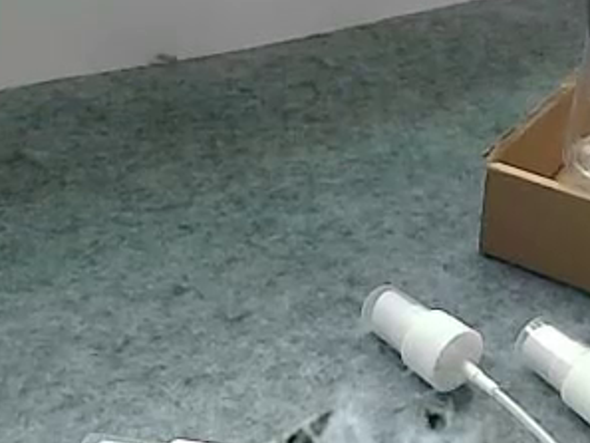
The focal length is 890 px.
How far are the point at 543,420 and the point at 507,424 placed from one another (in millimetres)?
12

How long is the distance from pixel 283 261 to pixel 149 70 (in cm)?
18.2

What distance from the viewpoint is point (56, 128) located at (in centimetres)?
43.5

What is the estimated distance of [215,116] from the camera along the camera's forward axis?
444mm

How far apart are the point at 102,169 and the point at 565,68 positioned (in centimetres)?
25.9

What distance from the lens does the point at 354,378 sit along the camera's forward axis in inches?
11.61

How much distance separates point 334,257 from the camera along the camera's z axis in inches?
13.81

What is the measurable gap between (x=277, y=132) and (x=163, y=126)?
2.08 inches

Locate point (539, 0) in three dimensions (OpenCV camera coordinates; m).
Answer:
(0.157, -0.142, 0.575)

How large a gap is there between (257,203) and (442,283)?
0.091 m

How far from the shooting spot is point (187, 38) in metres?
0.498

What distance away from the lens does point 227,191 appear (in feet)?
1.283

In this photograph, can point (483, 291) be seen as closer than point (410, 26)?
Yes

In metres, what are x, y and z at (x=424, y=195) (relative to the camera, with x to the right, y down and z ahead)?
(0.056, -0.011, 0.388)

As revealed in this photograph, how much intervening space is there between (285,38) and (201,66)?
6.0 centimetres

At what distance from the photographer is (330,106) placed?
0.454m

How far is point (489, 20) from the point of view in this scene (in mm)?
549

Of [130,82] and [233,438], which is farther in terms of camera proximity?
[130,82]

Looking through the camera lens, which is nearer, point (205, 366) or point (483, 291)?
point (205, 366)

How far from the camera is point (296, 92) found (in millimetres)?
464

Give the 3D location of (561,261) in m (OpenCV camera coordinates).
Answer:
(0.100, 0.015, 0.328)

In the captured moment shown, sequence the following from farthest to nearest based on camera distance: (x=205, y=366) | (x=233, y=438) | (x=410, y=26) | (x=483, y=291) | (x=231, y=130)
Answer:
(x=410, y=26) > (x=231, y=130) > (x=483, y=291) > (x=205, y=366) > (x=233, y=438)

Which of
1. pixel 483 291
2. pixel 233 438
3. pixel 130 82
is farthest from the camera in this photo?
pixel 130 82
